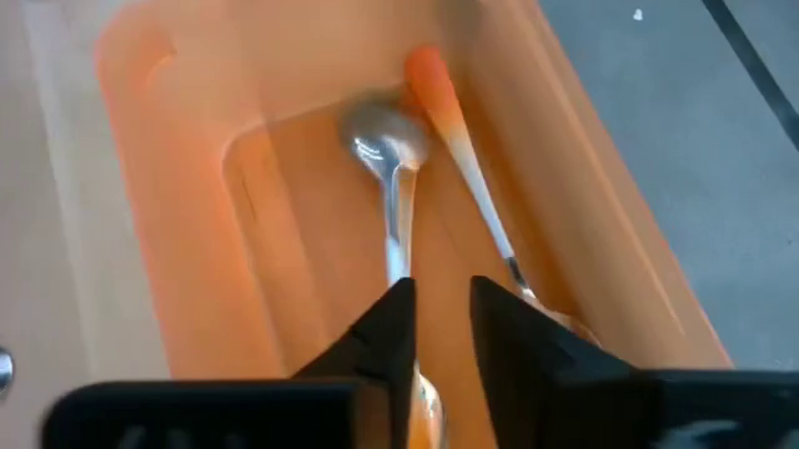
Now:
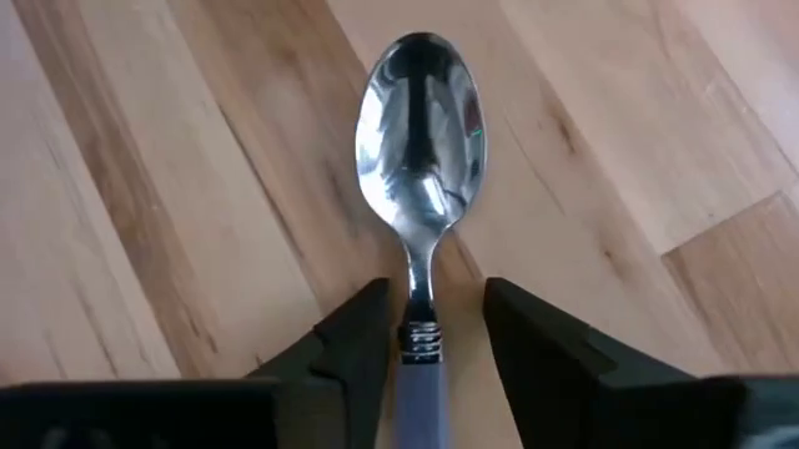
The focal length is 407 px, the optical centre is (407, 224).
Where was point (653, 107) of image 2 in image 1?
out of view
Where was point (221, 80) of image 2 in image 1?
out of view
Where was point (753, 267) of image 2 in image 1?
out of view
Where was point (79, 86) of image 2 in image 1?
out of view
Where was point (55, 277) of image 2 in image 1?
out of view
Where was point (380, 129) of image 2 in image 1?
out of view
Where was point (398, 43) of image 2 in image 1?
out of view
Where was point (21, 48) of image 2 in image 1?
out of view
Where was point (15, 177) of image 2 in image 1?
out of view
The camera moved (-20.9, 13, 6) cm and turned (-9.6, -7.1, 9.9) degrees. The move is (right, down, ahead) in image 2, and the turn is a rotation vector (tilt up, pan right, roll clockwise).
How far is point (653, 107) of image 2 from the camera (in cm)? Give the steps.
Same point in image 1: out of view, so can't triangulate
Depth: about 11.0 cm
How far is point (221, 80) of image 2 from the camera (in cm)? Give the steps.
Same point in image 1: out of view, so can't triangulate
Depth: about 11.8 cm
